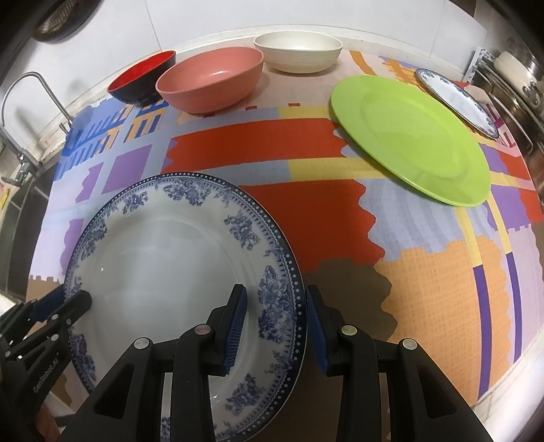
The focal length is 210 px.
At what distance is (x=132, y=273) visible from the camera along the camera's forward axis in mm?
129

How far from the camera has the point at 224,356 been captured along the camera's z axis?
0.07m

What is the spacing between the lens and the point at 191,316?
0.381 ft

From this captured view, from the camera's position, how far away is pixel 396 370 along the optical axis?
0.186ft

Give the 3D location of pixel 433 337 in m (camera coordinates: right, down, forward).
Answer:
(0.114, 0.075, 0.105)

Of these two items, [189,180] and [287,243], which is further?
[189,180]

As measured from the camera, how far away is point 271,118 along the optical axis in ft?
0.62

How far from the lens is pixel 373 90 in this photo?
19.6 centimetres

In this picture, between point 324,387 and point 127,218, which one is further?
point 127,218

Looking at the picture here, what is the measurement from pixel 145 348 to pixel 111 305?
0.312 feet

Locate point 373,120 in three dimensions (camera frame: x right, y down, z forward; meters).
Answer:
(0.104, -0.121, 0.182)

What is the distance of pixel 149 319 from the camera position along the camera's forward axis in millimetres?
115

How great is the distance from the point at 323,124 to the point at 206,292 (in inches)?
7.15

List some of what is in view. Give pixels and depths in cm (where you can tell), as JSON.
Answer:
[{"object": "small blue-rimmed plate", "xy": [456, 99]}, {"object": "lime green plate", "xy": [411, 135], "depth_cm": 17.6}, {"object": "white bowl", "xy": [299, 51]}]

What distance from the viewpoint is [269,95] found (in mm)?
207

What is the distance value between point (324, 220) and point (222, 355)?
10.8 centimetres

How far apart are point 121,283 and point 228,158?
5.36 inches
